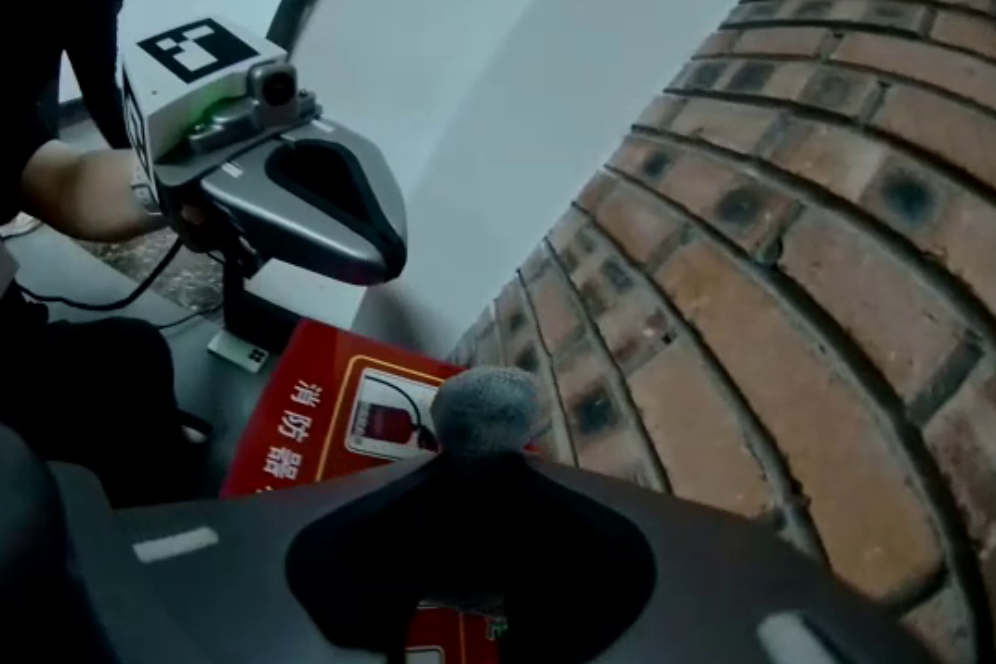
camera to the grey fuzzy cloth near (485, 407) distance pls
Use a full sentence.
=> From the viewpoint of this photo, the grey fuzzy cloth near (485, 407) is 100 mm away.
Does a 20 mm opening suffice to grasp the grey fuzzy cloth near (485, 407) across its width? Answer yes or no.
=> no
